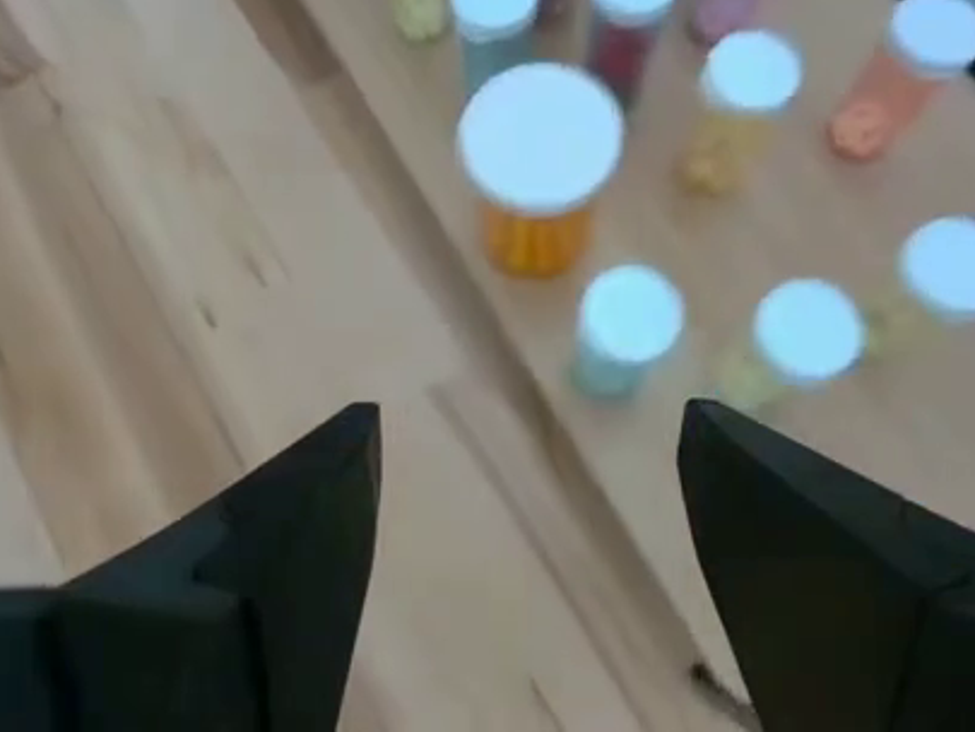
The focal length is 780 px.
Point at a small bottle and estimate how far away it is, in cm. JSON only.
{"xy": [928, 49], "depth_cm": 22.3}
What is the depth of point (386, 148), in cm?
34.7
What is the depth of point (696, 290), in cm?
26.8
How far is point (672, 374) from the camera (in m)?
0.26
